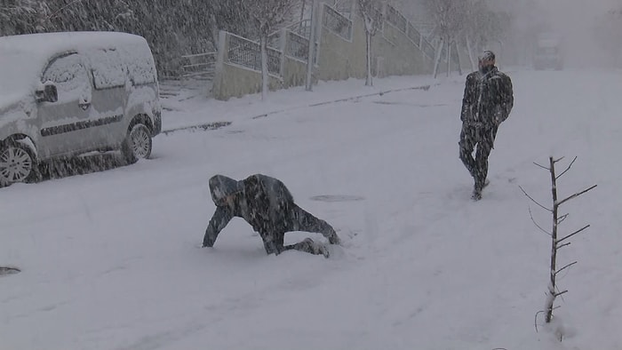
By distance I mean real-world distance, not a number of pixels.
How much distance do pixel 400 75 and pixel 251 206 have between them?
3598cm

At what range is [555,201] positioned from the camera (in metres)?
4.46

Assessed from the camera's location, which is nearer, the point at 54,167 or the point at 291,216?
the point at 291,216

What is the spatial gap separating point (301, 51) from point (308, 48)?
43 cm

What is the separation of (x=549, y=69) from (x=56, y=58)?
2048 inches

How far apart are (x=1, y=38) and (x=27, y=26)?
6.57 meters

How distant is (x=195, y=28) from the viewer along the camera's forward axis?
88.1 feet

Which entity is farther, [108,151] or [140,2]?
[140,2]

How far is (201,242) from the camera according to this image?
23.8ft

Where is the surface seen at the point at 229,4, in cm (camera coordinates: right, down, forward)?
(-294, -614, 2711)

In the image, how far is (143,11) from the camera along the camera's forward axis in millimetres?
24000

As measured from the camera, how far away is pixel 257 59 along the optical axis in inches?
1009

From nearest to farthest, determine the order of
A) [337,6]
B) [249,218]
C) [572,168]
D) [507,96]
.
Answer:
[249,218], [507,96], [572,168], [337,6]

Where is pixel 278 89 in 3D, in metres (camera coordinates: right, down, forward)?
(-1.17, -3.09, 27.06)

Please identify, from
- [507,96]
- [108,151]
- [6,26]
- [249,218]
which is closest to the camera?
[249,218]

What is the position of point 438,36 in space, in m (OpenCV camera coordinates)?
(8.04, -8.71, 47.31)

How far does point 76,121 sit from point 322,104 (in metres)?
12.5

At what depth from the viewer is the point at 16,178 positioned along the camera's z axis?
10.7 metres

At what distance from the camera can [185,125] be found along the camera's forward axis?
58.4ft

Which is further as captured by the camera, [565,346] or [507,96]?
[507,96]

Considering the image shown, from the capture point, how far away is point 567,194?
9.13m

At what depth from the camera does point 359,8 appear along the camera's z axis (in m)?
32.0

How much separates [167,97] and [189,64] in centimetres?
413
